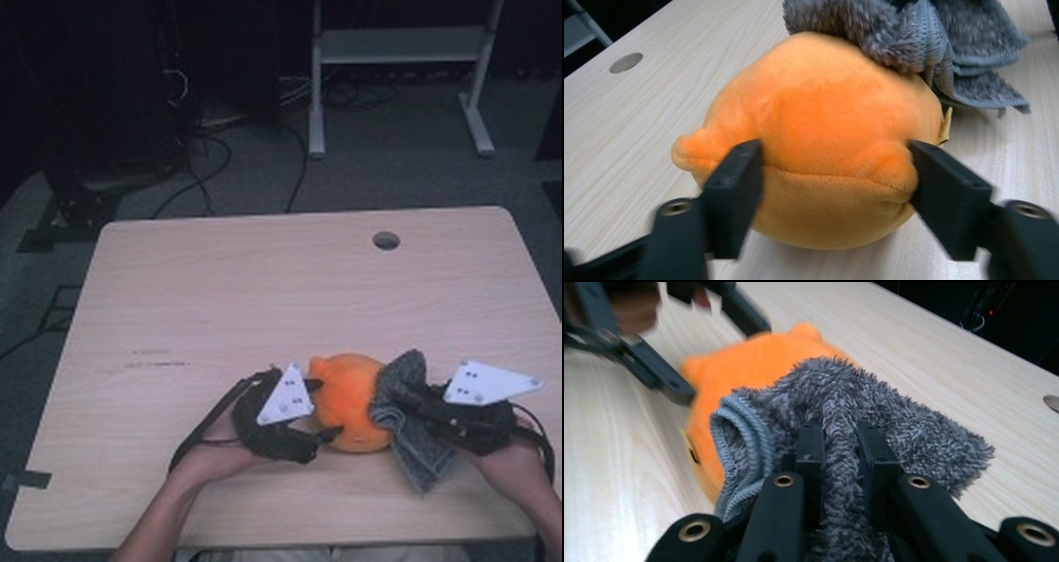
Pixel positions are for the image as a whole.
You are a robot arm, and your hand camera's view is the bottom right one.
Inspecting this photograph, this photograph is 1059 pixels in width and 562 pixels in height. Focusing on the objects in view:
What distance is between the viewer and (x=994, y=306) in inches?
63.20

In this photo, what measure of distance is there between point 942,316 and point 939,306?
0.07 m

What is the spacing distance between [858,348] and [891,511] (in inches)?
12.76

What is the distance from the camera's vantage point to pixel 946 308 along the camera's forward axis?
4.709 feet

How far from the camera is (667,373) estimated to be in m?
0.14

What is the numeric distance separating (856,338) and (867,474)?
0.34 m

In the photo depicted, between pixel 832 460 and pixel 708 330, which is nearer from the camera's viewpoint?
pixel 832 460

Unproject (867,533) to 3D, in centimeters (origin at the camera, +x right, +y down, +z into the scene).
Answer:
(1.7, 3.4, 7.7)

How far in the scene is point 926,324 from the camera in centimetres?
46.2

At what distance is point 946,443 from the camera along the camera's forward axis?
0.10 meters

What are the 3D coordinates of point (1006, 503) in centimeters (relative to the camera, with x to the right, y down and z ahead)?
(16.2, 6.8, 20.8)

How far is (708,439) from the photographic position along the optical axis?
0.379 feet

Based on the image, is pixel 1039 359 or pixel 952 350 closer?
pixel 952 350

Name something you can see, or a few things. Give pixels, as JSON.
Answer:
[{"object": "toy", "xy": [745, 364]}, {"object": "cloth", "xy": [867, 404]}]

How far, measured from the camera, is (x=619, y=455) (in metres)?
0.20

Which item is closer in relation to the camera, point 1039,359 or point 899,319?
point 899,319

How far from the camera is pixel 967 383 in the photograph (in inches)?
13.23

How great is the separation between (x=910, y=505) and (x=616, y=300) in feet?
0.74
